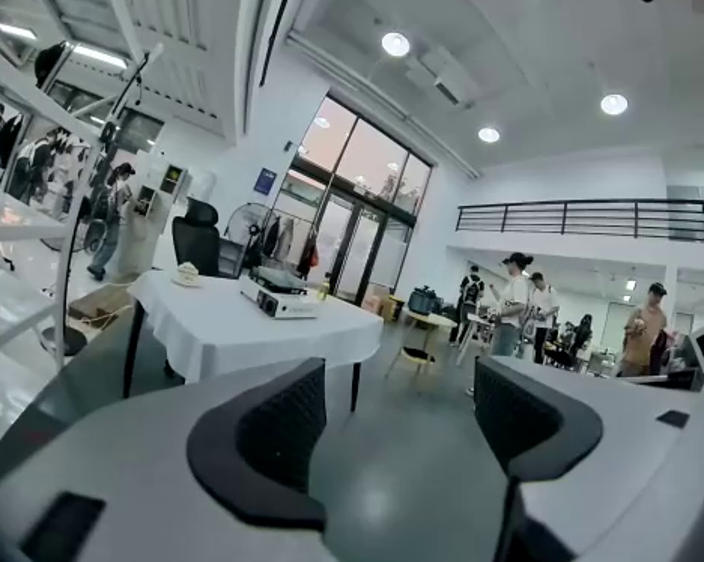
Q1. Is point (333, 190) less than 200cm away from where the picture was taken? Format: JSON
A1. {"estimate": false}

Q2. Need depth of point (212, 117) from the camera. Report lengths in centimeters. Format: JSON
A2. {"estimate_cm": 327.1}

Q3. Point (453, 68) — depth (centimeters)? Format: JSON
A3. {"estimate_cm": 299.5}

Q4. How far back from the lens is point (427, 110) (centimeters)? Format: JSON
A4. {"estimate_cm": 460.7}

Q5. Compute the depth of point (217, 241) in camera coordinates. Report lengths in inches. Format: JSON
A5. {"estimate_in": 67.2}

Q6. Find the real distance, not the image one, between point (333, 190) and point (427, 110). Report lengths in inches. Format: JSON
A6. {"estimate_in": 130.7}

